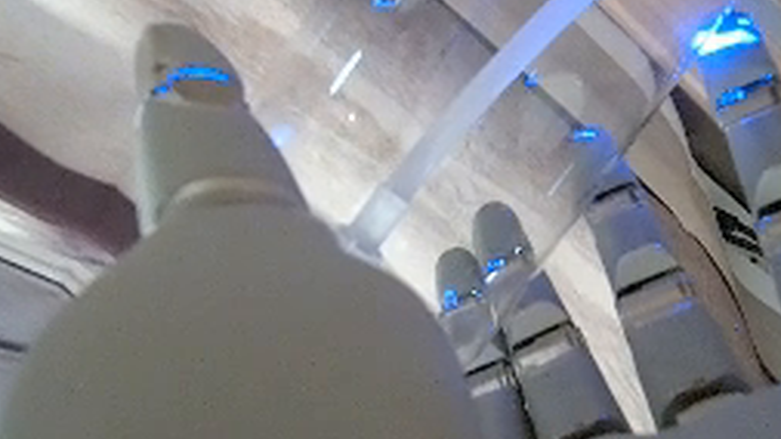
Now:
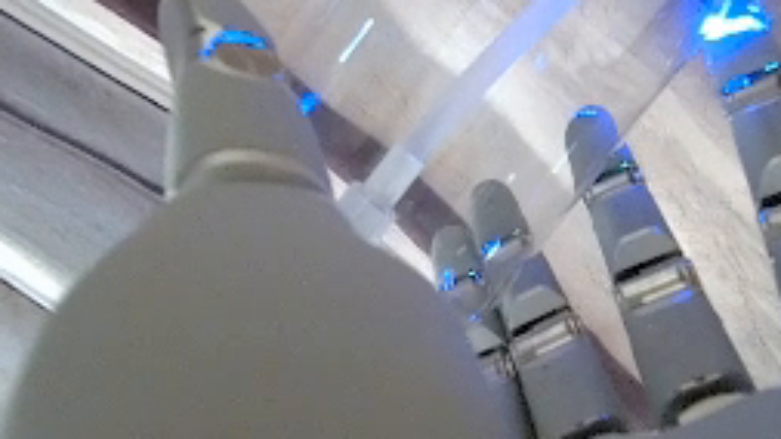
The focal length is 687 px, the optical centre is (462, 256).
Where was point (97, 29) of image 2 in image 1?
out of view
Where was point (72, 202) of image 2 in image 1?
out of view
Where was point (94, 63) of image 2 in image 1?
out of view
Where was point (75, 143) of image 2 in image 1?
out of view
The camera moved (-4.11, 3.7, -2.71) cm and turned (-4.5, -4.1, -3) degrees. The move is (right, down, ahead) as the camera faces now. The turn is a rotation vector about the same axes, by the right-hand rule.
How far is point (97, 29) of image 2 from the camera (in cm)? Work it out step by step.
Match in image 1: out of view, so can't triangulate
Estimated depth ~ 35.4 cm
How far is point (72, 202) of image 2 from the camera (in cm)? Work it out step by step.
Match in image 1: out of view, so can't triangulate
Estimated depth ~ 41.6 cm
